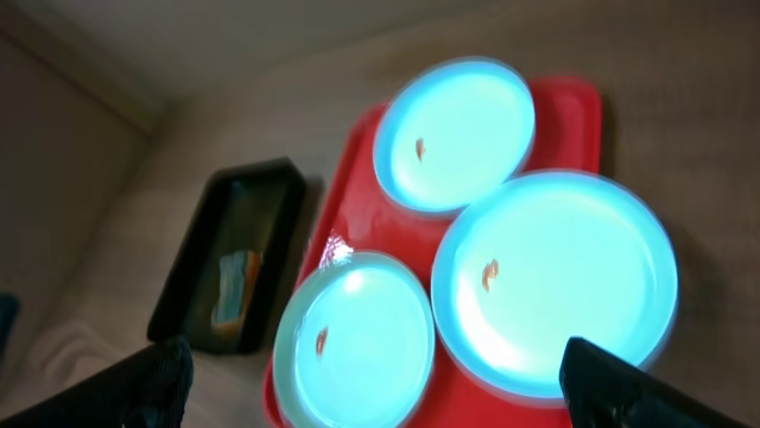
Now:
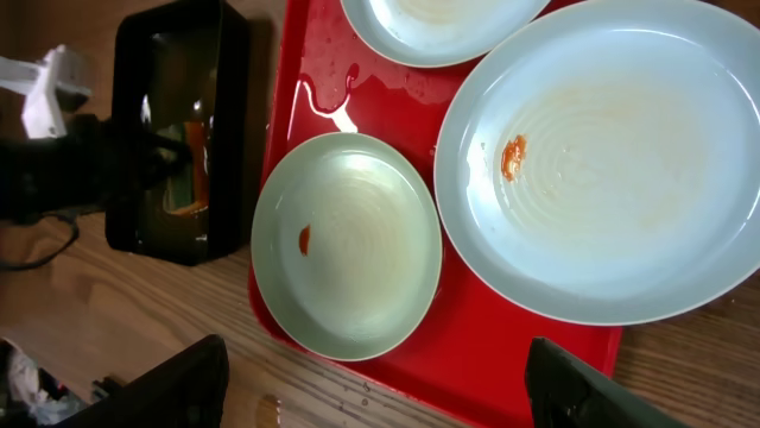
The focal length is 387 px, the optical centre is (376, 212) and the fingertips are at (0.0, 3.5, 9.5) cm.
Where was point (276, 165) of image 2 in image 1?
[308, 277]
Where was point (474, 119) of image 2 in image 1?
[461, 247]
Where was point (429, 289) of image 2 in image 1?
[421, 379]
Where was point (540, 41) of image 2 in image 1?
[507, 197]
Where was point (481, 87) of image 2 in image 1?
[467, 225]
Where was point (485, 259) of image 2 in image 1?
[468, 350]
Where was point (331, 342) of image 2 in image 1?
out of view
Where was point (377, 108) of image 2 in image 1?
[392, 240]
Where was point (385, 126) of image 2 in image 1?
[397, 252]
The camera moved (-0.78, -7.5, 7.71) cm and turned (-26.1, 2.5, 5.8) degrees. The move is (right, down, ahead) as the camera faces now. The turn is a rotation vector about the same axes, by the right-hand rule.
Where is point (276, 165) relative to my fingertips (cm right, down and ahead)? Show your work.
Match in image 1: (308, 277)
Lens distortion: small
Corrected for the turn = (308, 277) rotated by (26.1, -2.5, -5.8) degrees = (286, 105)
Shift in y = 105 − 165 = -60 px
Pixels from centre = 105 − 212 = -107 px
Depth = (focal length × move down − pixels from centre × move ahead) / shift = (387 × (-7.5) − (-107) × 7.71) / (-60) = (-2902.5 − (-824.97)) / (-60) = -2077.53 / (-60) = 34.6 cm
Right of the camera = (x − centre x) × depth / focal length = (276 − 376) × 34.6 / 387 = -8.9 cm
Down from the camera = (y − centre y) × depth / focal length = (165 − 212) × 34.6 / 387 = -4.2 cm
Offset = (right, down, depth) − fingertips = (-8.9, -4.2, 34.6) − (0.0, 3.5, 9.5) = (-8.9, -7.7, 25.1) cm
If I closed now, would that point be between the fingertips? no
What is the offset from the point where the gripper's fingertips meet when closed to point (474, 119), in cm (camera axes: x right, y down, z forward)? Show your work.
Match in image 1: (461, 247)
Lens distortion: small
Corrected for the turn = (461, 247) rotated by (26.1, -2.5, -5.8) degrees = (442, 56)
Shift in y = 56 − 119 = -63 px
Pixels from centre = 56 − 212 = -156 px
Depth = (focal length × move down − pixels from centre × move ahead) / shift = (387 × (-7.5) − (-156) × 7.71) / (-63) = (-2902.5 − (-1202.76)) / (-63) = -1699.74 / (-63) = 27.0 cm
Right of the camera = (x − centre x) × depth / focal length = (474 − 376) × 27.0 / 387 = 6.8 cm
Down from the camera = (y − centre y) × depth / focal length = (119 − 212) × 27.0 / 387 = -6.5 cm
Offset = (right, down, depth) − fingertips = (6.8, -6.5, 27.0) − (0.0, 3.5, 9.5) = (6.8, -10.0, 17.5) cm
If I closed now, would that point be between the fingertips? no
